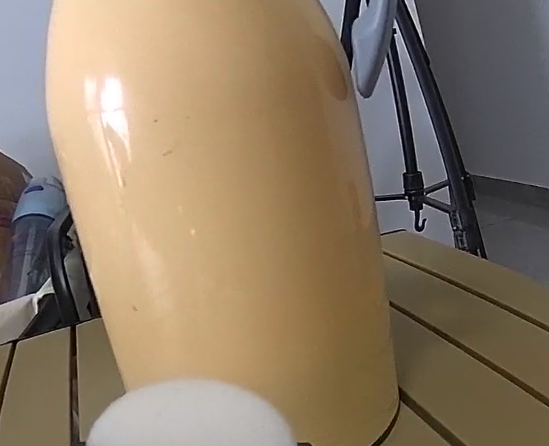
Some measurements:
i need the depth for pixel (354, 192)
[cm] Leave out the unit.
22.7
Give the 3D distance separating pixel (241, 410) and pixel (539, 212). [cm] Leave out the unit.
251.0
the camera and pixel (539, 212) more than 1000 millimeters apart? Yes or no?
Yes.
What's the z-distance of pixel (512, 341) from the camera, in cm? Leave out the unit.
31.8
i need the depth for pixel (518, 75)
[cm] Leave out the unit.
221.4
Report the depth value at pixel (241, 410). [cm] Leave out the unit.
12.2
